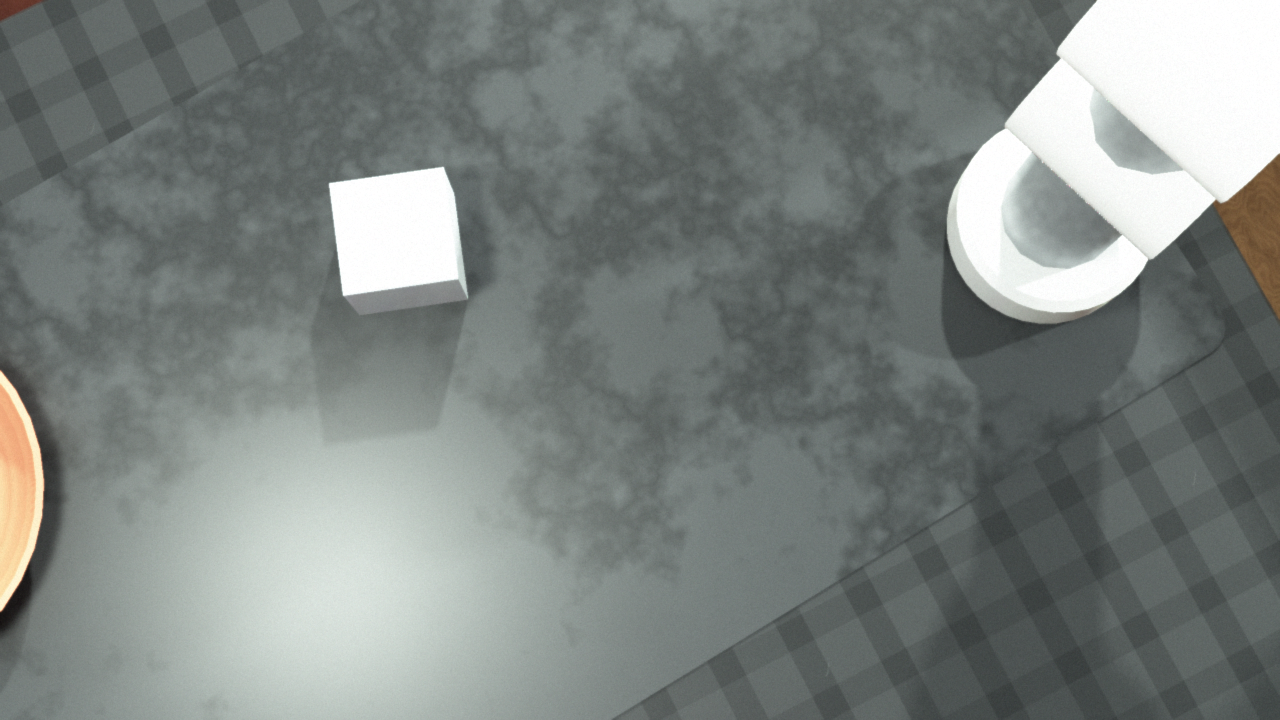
Q: Determine whether the surface at [1051, 280] or the surface at [1141, 162] is closer to the camera.
(a) the surface at [1051, 280] (b) the surface at [1141, 162]
A: b
Q: How much is the distance from the surface at [1275, 177] to the cube at [398, 241]?
(a) 61.6 centimetres (b) 191.7 centimetres (c) 338.1 centimetres (d) 108.7 centimetres
A: a
Q: How far is the surface at [1051, 280] away from the surface at [693, 142]?
(a) 7.4 centimetres (b) 11.0 centimetres (c) 16.2 centimetres
A: c
